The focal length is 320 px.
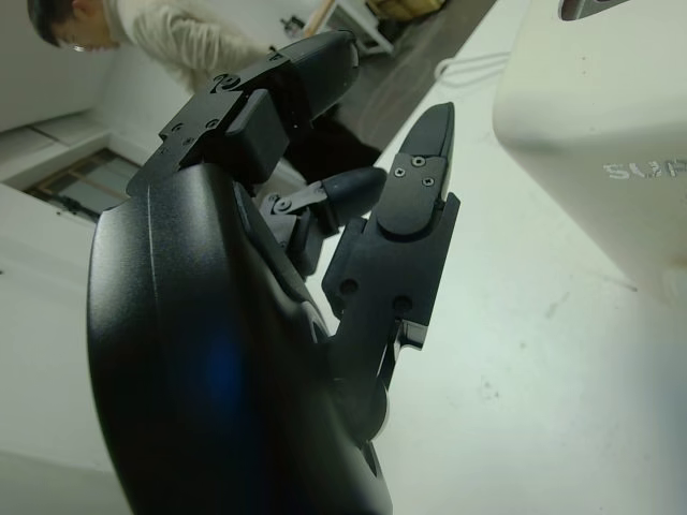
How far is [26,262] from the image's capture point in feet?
6.10

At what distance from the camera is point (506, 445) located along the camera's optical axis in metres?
0.20

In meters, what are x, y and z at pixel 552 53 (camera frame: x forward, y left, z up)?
(0.108, -0.074, 0.067)

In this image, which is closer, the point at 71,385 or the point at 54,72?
the point at 71,385

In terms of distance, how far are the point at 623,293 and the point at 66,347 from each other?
2.22 m

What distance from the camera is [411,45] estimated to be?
2.68m

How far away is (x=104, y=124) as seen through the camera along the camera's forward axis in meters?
3.60

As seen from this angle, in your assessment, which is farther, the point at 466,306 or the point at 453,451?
the point at 466,306

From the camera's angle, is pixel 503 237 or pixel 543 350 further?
pixel 503 237

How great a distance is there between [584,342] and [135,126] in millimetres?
4455

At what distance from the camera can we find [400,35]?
3002 mm

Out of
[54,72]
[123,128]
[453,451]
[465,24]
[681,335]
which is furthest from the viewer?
[123,128]

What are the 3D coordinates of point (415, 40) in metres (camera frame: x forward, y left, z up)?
(2.664, -0.678, 1.752)

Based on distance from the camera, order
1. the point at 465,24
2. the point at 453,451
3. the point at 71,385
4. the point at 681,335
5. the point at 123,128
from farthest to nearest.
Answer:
the point at 123,128 → the point at 465,24 → the point at 71,385 → the point at 453,451 → the point at 681,335

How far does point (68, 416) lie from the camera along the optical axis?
1447 millimetres

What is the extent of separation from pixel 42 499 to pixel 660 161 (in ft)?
6.22

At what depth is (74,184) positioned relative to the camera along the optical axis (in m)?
3.09

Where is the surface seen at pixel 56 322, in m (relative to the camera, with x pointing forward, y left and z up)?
(1.719, 1.519, -0.399)

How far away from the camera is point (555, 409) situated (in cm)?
19.0

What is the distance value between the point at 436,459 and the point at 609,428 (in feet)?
0.37

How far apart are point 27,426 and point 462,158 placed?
6.456 ft

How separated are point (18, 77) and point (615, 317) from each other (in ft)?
12.35

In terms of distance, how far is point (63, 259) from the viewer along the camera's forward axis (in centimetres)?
200.3
